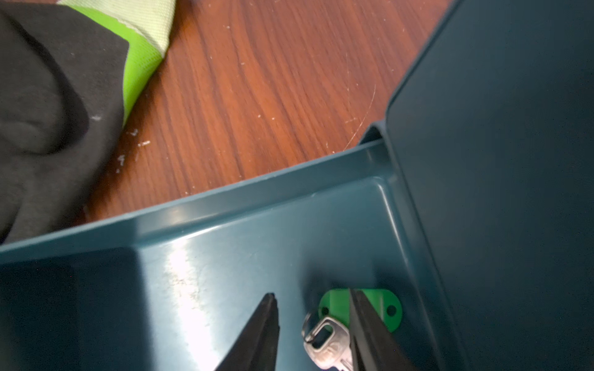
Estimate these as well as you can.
Operator: Fingertips to the green tag, what's the distance? In centimetres, please.
Robot: roughly 2.9 cm
